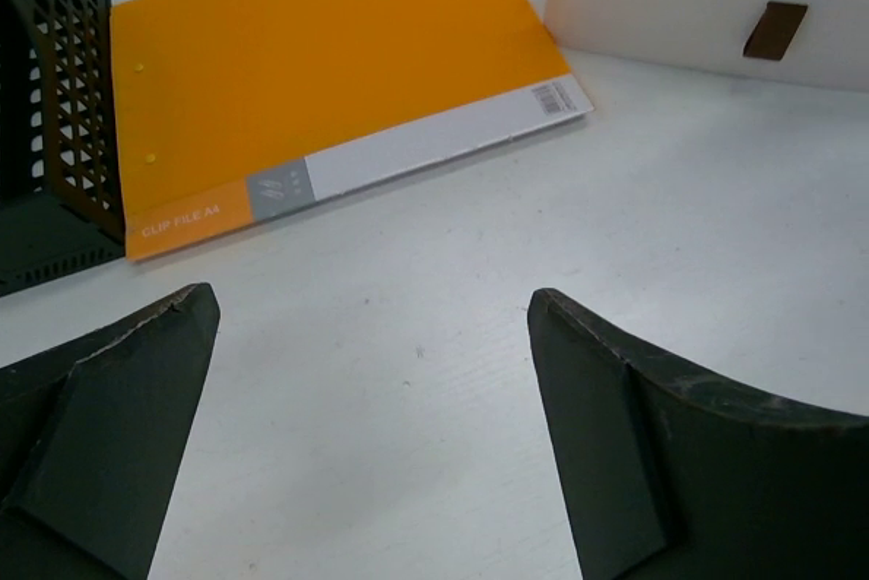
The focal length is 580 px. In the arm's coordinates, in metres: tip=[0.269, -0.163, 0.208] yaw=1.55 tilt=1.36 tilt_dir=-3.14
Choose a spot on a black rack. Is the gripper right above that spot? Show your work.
Black rack: pixel (27, 167)
Spot straight below the gripper: (418, 420)
Offset right in the picture ≈ -0.291 m
Offset up in the picture ≈ 0.185 m
Picture right, in the arm's axes = (cos(yaw), sin(yaw)) = (cos(1.55), sin(1.55)) = (0.021, 1.000)
Picture up, in the arm's axes = (-sin(yaw), cos(yaw)) = (-1.000, 0.021)
Move = offset right * picture right + offset up * picture up = -0.291 * (0.021, 1.000) + 0.185 * (-1.000, 0.021) = (-0.191, -0.287) m
Goal = tip + move = (0.269, -0.163) + (-0.191, -0.287) = (0.078, -0.450) m
Length of the move = sqrt((-0.191)^2 + (-0.287)^2) = 0.345 m
Lined up (within 0.02 m)? 0.345 >= 0.02, so no
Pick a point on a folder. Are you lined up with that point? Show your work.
Folder: pixel (292, 79)
Spot straight below the gripper: (418, 420)
Offset right in the picture ≈ -0.085 m
Offset up in the picture ≈ 0.234 m
Picture right, in the arm's axes = (cos(yaw), sin(yaw)) = (cos(1.55), sin(1.55)) = (0.021, 1.000)
Picture up, in the arm's axes = (-sin(yaw), cos(yaw)) = (-1.000, 0.021)
Move = offset right * picture right + offset up * picture up = -0.085 * (0.021, 1.000) + 0.234 * (-1.000, 0.021) = (-0.236, -0.080) m
Goal = tip + move = (0.269, -0.163) + (-0.236, -0.080) = (0.033, -0.243) m
Length of the move = sqrt((-0.236)^2 + (-0.080)^2) = 0.249 m
Lined up (within 0.02 m)? 0.249 >= 0.02, so no
